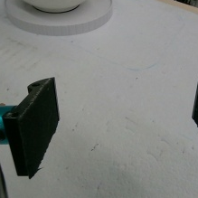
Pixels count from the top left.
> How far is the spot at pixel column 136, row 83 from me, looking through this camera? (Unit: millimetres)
It's about 216 millimetres away.
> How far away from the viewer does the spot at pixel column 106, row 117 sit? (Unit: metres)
0.186 metres.
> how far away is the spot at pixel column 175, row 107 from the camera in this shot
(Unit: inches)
It's about 7.7 inches away.
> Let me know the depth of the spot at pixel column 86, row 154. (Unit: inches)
Somewhere near 6.4 inches.
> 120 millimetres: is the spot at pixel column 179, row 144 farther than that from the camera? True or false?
true
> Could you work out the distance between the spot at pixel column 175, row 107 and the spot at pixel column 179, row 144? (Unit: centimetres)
approx 4.1 centimetres
